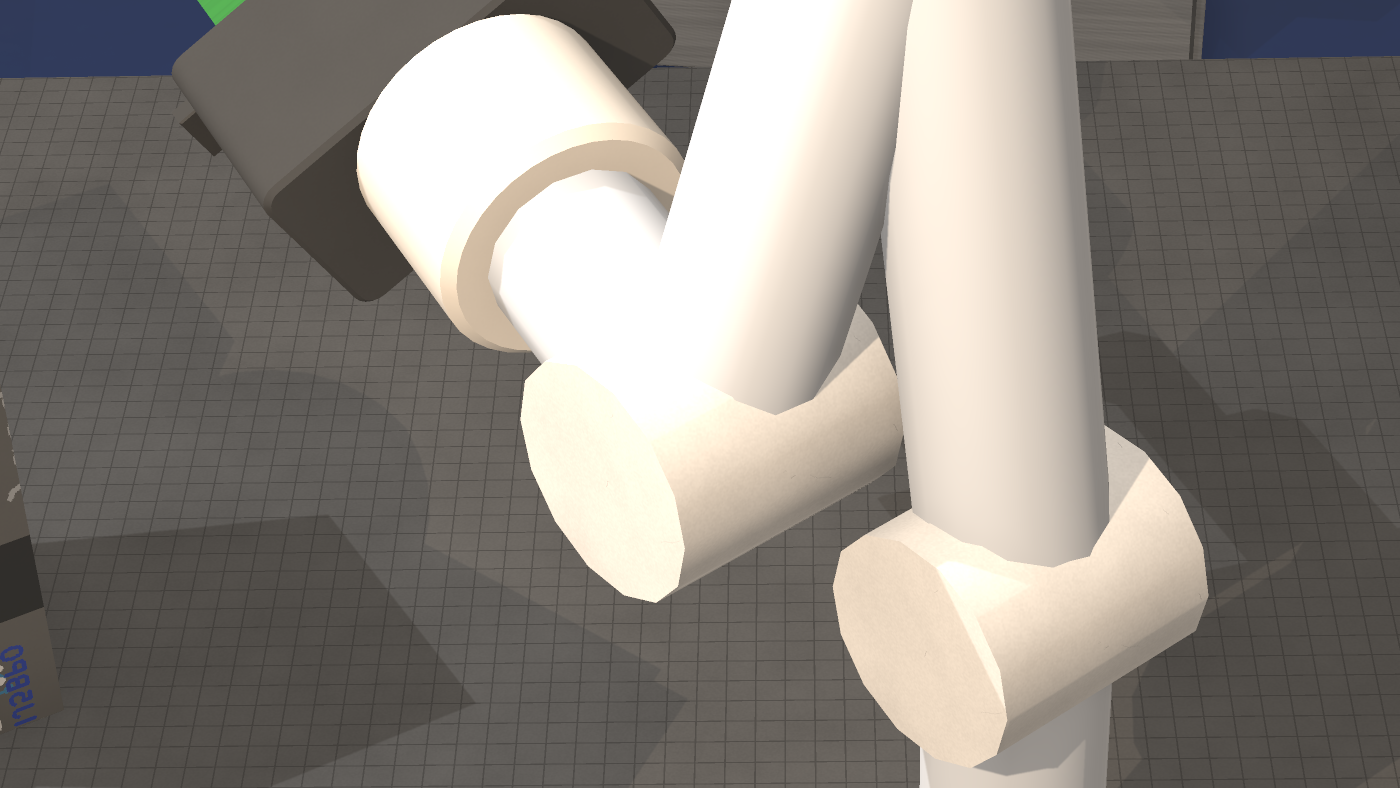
| direct distance point <21, 459>–point <371, 107> (metres) | 0.326 |
| point <483, 617> camera depth (metres) | 1.062 |
| point <371, 107> distance to camera (metres) | 0.853 |
| camera depth of point <1146, 361> (metres) | 1.155 |
| estimated depth of point <665, 761> (metres) | 1.008 |
| point <54, 426> z distance from camera (metres) | 1.145 |
